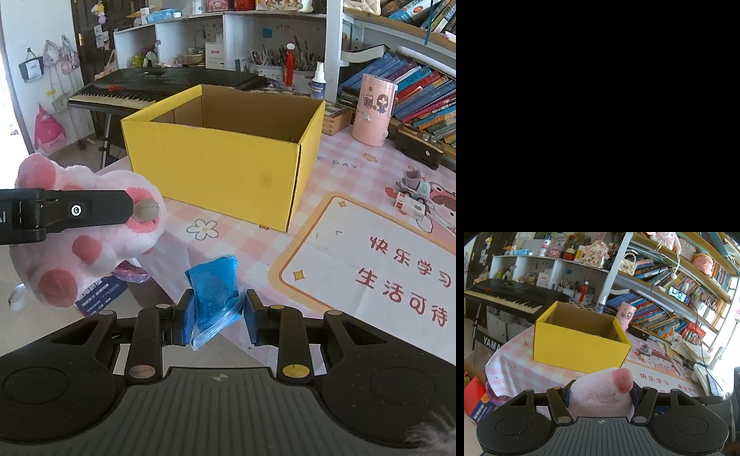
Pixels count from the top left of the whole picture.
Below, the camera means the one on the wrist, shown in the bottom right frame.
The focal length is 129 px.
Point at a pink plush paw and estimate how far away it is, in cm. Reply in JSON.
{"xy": [602, 396], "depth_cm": 10.2}
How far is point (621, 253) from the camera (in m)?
0.59
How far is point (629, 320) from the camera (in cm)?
68.2
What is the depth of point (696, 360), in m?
0.62
